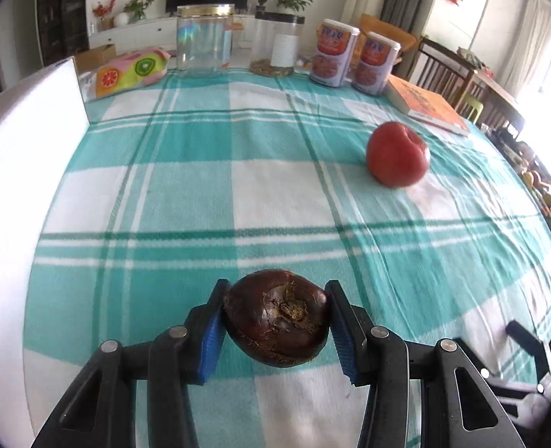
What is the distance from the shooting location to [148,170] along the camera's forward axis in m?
0.191

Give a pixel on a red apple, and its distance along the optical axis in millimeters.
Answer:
(397, 155), 193 millimeters

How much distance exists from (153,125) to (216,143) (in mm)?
86

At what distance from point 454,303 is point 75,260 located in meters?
0.307

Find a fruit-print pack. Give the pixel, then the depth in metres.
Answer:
(132,71), 0.262 metres

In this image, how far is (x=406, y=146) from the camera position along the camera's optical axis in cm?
18.8

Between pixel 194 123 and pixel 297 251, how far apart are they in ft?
0.600

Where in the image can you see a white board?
[18, 153]

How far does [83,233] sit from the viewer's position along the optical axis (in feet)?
0.473

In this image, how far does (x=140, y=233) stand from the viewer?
0.155 m

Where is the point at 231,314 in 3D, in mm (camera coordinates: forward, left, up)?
(90, 17, -36)

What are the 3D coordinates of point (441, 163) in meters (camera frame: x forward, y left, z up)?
(0.284, -0.242, 0.089)

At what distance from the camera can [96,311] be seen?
4.56 inches

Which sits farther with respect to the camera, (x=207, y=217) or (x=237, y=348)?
(x=207, y=217)

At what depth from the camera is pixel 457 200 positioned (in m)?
0.239

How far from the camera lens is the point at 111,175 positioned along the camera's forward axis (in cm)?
18.2

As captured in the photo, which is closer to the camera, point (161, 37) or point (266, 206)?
point (266, 206)

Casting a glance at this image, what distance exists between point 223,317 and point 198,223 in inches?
3.59

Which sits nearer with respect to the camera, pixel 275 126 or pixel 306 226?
pixel 306 226

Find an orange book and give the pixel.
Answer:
(428,106)

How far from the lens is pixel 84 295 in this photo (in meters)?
0.119

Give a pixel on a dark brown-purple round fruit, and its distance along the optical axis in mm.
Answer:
(278, 319), 88 mm
